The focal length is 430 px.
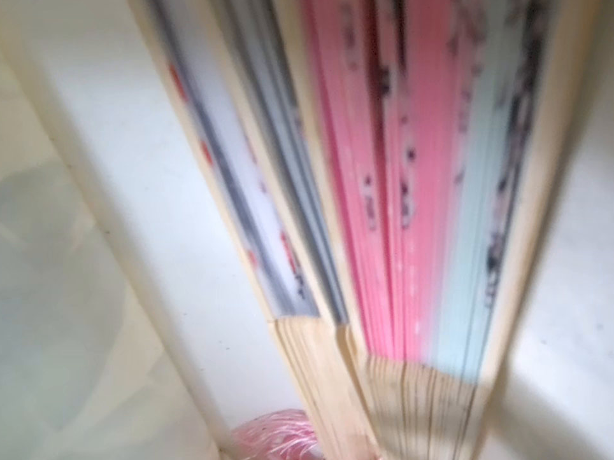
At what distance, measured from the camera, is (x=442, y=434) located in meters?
0.104

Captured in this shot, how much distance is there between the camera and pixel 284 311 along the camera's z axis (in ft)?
0.353

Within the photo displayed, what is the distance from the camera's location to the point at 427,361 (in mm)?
92

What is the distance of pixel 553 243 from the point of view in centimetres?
6.7

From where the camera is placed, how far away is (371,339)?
0.096 metres

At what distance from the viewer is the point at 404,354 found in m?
0.094

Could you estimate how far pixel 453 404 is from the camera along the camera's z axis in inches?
3.78

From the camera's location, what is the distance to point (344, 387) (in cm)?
11.2
